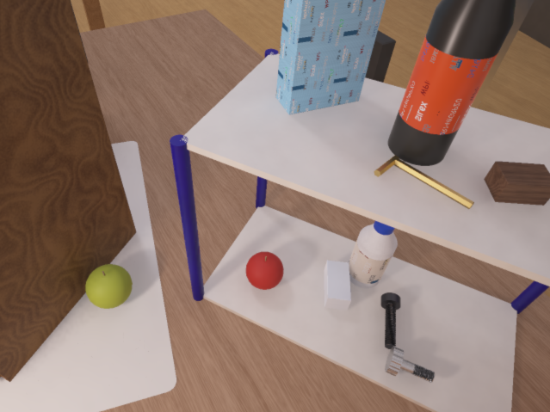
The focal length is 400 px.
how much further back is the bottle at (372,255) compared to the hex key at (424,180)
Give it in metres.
0.219
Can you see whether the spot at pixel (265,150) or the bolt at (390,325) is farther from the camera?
bolt at (390,325)
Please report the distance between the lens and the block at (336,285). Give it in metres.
0.640
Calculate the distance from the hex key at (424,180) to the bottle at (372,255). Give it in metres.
0.241
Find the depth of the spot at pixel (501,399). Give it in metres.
0.573
